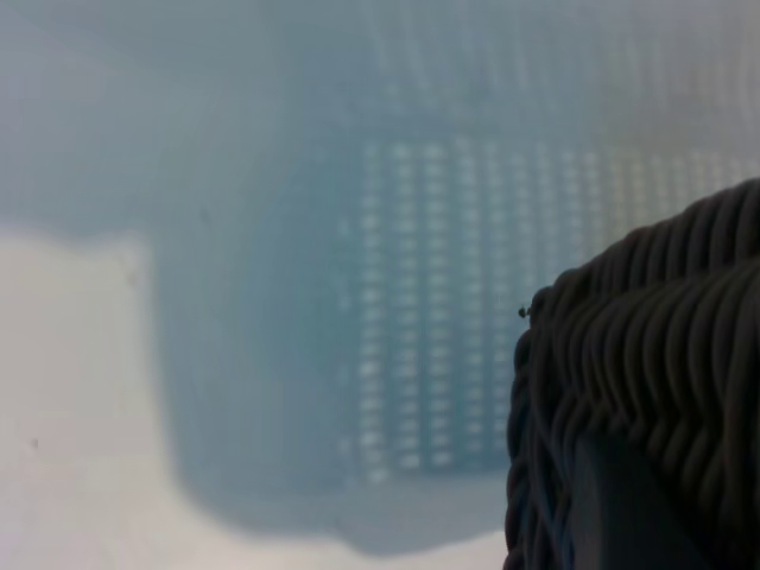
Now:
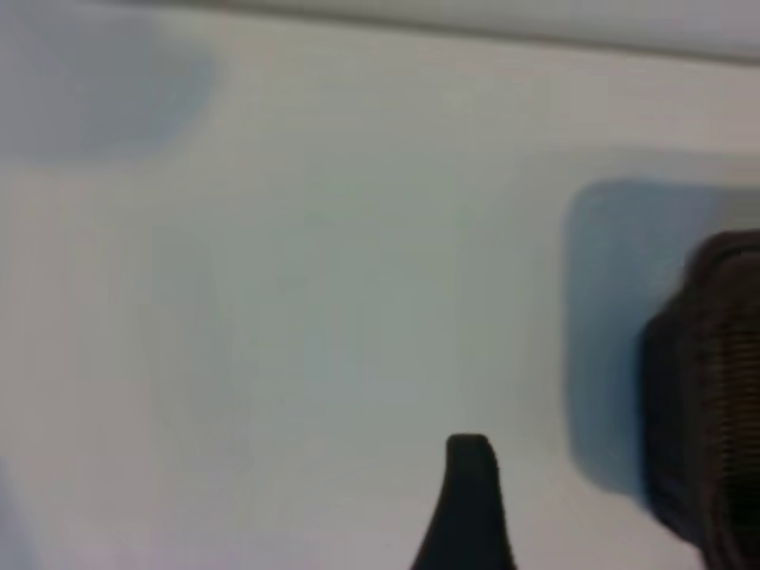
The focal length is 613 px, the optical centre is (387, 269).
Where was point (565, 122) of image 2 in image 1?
out of view
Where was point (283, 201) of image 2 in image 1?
out of view
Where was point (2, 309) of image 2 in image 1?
out of view
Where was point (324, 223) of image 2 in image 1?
out of view
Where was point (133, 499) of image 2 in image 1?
out of view
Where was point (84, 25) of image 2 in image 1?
out of view
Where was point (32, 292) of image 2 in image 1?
out of view
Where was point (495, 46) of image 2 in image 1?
out of view
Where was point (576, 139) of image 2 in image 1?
out of view
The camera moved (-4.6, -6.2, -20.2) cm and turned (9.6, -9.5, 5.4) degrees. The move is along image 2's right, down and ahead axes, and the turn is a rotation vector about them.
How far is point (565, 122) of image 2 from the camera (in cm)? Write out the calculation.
Same point in image 1: out of view, so can't triangulate
Estimated depth ≈ 43.7 cm
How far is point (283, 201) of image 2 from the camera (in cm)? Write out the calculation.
Same point in image 1: out of view, so can't triangulate
Estimated depth ≈ 37.3 cm
